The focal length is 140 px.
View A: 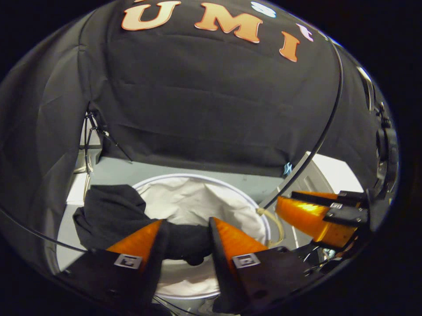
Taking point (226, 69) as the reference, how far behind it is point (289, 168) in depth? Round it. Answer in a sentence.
Measured from the camera, point (289, 168) sits behind point (226, 69) by 20in.

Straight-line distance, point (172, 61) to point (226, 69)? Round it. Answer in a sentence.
A string stretched from point (172, 61) to point (226, 69) would measure 11in.

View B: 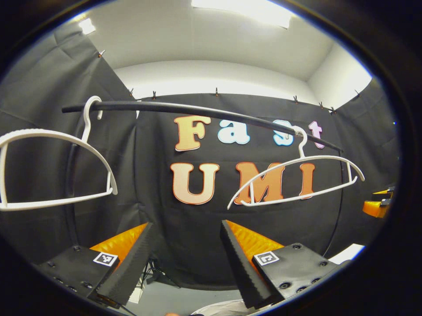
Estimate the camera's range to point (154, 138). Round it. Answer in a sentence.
The scene depth at point (154, 138) is 40in.

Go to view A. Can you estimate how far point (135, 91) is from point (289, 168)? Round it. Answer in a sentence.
The segment joining point (289, 168) and point (135, 91) has a length of 52in.

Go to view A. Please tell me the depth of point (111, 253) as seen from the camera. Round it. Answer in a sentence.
By my estimate, point (111, 253) is 2in from the camera.

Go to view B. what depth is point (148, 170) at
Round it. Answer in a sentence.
Point (148, 170) is at a depth of 37in.

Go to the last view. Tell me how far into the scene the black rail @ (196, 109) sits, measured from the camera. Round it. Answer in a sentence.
The black rail @ (196, 109) appears at a camera distance of 8in.

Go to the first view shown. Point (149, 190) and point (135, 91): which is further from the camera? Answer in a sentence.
Of point (149, 190) and point (135, 91), the camera is farther from point (135, 91).

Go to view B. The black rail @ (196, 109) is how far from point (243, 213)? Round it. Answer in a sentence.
Taking depth into account, point (243, 213) and the black rail @ (196, 109) are 34in apart.

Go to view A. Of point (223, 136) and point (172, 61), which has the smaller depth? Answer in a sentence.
Weighing point (223, 136) against point (172, 61) for camera distance, the nearer is point (172, 61).

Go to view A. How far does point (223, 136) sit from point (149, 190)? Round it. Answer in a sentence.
In the real scene, point (149, 190) and point (223, 136) are separated by 27in, point to point.

